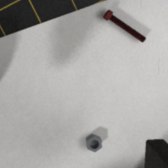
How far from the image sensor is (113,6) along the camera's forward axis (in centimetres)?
17.0

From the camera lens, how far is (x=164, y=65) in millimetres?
183

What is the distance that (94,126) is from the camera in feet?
0.606

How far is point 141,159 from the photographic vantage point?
195 millimetres

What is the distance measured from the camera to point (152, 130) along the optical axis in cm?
19.2
